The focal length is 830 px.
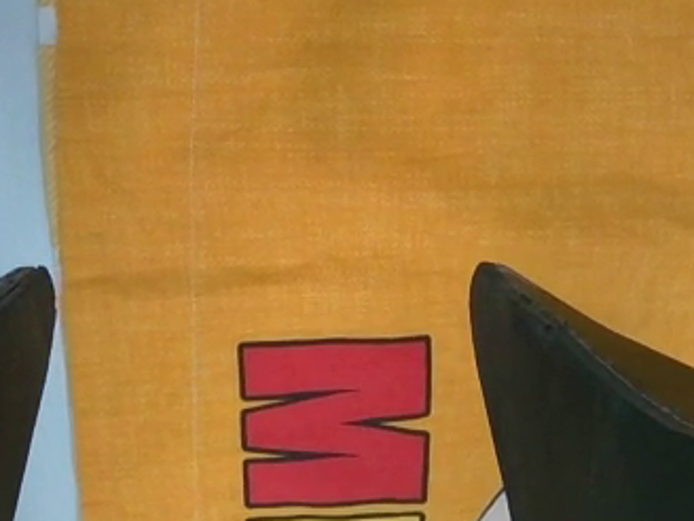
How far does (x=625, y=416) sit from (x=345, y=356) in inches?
9.23

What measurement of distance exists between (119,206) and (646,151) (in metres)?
0.193

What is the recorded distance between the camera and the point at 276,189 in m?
0.293

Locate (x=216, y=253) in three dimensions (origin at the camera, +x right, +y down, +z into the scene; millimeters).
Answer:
(-47, -3, 297)

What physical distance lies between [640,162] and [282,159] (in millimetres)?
133

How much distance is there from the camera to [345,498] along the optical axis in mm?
345

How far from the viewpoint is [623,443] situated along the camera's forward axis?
9.2 centimetres

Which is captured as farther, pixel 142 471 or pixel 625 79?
pixel 142 471

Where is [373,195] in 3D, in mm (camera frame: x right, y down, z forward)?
(9, -24, 301)

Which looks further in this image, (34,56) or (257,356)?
(257,356)

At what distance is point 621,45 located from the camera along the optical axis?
11.77 inches

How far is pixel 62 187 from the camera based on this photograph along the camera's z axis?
278mm

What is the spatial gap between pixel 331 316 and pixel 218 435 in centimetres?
6.5

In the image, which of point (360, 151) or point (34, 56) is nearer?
point (34, 56)

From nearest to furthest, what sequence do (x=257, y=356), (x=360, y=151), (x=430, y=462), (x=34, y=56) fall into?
(x=34, y=56)
(x=360, y=151)
(x=257, y=356)
(x=430, y=462)

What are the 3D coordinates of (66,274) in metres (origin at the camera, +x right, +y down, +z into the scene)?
(-0.101, 0.005, 0.289)

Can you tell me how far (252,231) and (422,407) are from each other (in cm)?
10.0

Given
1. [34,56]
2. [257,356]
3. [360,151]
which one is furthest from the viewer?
[257,356]

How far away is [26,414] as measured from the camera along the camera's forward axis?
0.129 metres

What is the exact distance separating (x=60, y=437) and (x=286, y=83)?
159mm

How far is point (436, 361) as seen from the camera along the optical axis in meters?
0.330

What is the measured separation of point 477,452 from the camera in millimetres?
348

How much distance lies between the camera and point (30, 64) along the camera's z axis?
10.27 inches
